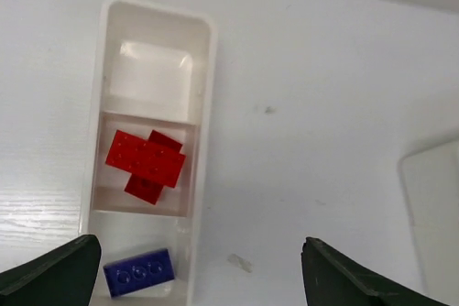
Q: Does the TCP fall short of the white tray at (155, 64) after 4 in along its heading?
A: Yes.
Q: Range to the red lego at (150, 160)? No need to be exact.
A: About 12 in.
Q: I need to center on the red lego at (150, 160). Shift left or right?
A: Left.
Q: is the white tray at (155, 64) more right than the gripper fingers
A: No.
